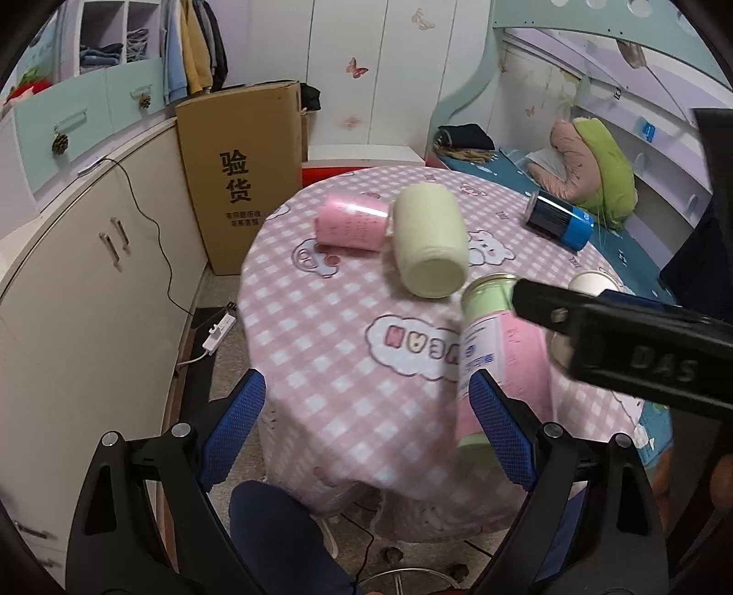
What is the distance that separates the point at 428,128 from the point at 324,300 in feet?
5.593

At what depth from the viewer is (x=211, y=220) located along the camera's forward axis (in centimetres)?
103.2

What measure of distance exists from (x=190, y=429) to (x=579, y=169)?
1.704 meters

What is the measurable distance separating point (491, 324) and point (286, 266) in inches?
8.16

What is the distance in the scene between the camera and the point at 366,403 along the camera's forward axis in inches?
7.58

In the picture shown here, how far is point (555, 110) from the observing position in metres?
1.380

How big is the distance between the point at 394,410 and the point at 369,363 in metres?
0.043

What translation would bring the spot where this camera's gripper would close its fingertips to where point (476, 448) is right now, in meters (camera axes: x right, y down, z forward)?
(0.062, 0.052, 0.002)

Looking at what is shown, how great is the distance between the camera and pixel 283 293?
261 mm

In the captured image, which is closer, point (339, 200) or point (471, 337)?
point (471, 337)

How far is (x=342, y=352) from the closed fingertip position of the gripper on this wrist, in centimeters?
9.4

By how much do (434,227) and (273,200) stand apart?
94.6cm

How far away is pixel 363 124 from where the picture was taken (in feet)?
4.828

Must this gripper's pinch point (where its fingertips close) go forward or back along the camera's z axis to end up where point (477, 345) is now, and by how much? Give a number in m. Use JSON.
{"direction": "forward", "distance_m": 0.042}

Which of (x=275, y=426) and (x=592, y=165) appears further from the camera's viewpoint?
(x=592, y=165)

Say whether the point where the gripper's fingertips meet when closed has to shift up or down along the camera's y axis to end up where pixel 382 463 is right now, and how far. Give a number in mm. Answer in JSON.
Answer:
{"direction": "down", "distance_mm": 77}

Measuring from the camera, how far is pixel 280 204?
3.419ft

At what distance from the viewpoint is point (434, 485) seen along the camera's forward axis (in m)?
0.151

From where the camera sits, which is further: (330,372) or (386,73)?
(386,73)

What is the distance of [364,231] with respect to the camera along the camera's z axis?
0.279m

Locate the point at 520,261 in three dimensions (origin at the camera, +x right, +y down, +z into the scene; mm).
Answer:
(203, -44, 331)

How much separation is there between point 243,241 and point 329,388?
1.099 meters

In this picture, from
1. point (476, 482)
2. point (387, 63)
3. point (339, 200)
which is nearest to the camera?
point (476, 482)

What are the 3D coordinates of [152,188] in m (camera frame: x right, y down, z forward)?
(-0.683, -0.336, 0.655)

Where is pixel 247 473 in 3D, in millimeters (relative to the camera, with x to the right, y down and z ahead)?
(-358, 538, 664)

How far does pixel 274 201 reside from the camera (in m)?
1.027

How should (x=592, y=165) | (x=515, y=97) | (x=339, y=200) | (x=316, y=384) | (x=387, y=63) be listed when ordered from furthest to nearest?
(x=515, y=97) > (x=387, y=63) > (x=592, y=165) > (x=339, y=200) > (x=316, y=384)
